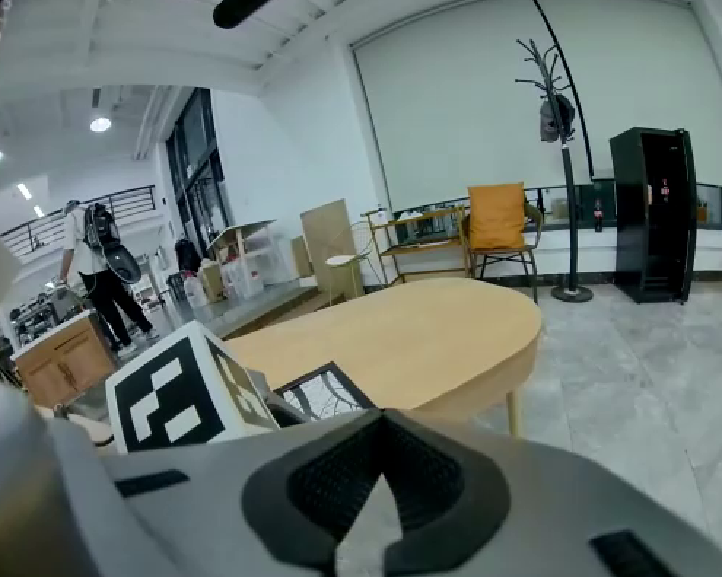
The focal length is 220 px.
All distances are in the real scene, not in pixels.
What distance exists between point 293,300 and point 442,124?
2.138m

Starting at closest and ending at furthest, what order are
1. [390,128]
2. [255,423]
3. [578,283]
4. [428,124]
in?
[255,423] < [578,283] < [428,124] < [390,128]

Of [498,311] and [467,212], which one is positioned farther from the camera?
[467,212]

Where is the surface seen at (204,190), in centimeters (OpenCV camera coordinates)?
(-329.4, -207.9, 400.0)

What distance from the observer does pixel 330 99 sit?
1.802m

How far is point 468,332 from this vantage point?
14.54 inches

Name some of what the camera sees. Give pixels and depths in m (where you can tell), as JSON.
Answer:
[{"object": "oval table", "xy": [413, 328], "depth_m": 0.444}, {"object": "person", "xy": [95, 263]}]

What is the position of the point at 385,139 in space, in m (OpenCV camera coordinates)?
(0.210, -1.423, 1.874)

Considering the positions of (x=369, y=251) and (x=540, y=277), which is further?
(x=369, y=251)

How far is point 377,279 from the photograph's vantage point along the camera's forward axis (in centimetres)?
222.2

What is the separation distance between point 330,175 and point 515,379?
7.497 feet

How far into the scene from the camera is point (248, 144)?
254.3cm

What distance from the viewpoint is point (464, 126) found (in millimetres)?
1480

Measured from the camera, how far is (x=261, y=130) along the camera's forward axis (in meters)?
2.352

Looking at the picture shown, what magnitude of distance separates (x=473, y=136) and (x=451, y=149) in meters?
0.212

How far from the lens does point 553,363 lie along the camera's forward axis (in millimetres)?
719

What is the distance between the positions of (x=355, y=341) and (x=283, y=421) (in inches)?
10.75

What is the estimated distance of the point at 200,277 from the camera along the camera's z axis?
2909 mm
